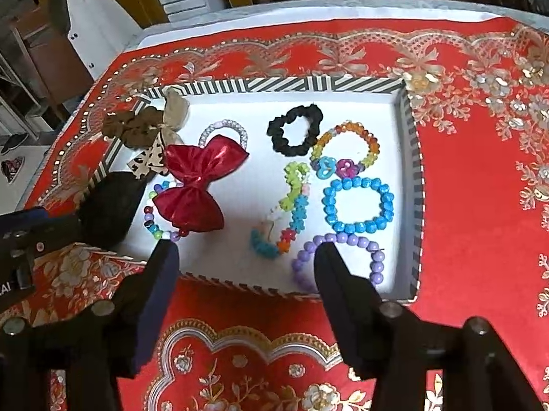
grip width for the black scrunchie at (312, 113)	59 mm
more distant: the red cloth at (247, 390) or the tray	The tray
